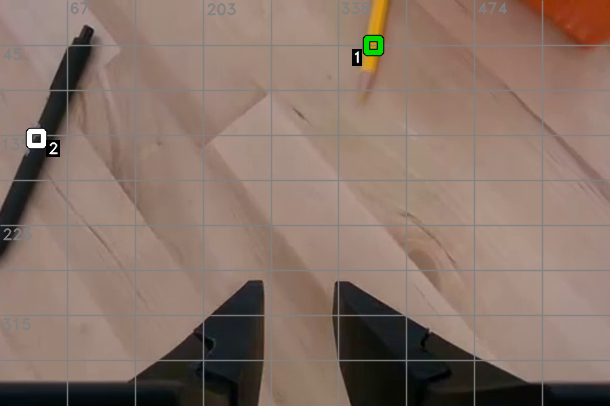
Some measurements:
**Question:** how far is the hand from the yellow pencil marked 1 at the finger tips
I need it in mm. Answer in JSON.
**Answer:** {"value_mm": 155}

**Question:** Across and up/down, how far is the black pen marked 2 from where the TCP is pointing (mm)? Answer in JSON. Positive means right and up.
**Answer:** {"right_mm": -137, "up_mm": 24}

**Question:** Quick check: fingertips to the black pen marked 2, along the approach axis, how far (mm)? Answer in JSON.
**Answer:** {"value_mm": 131}

